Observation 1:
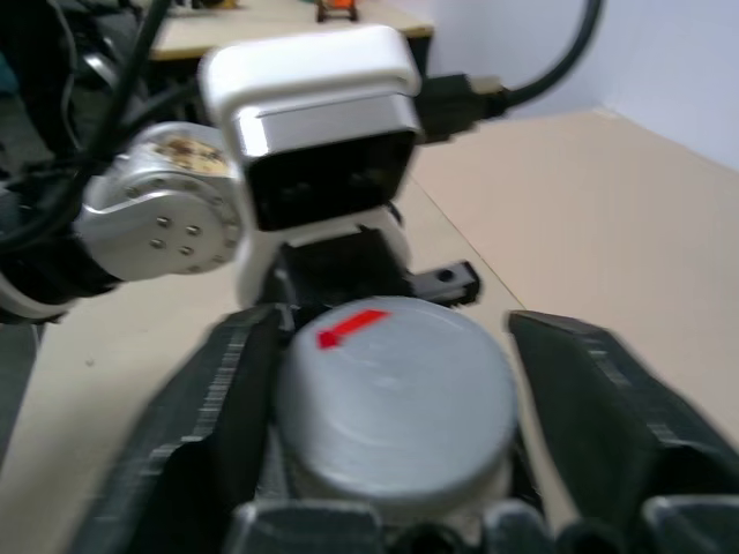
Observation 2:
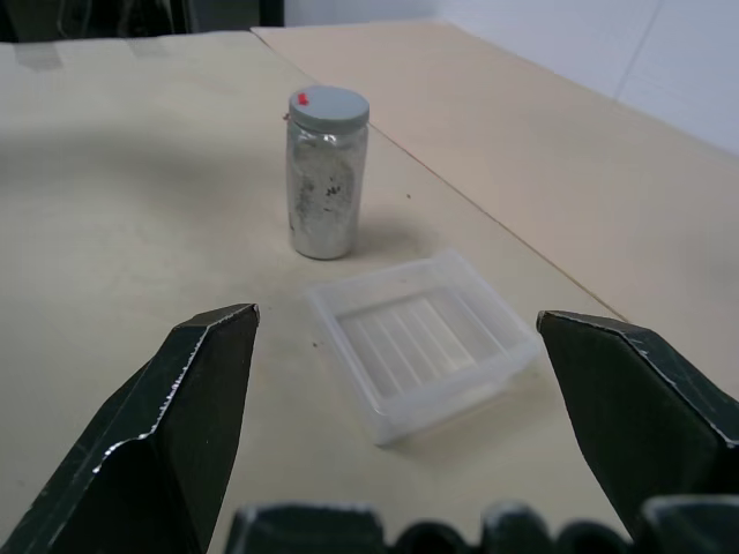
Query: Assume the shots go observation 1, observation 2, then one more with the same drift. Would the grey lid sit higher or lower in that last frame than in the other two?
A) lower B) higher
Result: B) higher
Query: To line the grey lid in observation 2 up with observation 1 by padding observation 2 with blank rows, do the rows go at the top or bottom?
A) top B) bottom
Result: A) top
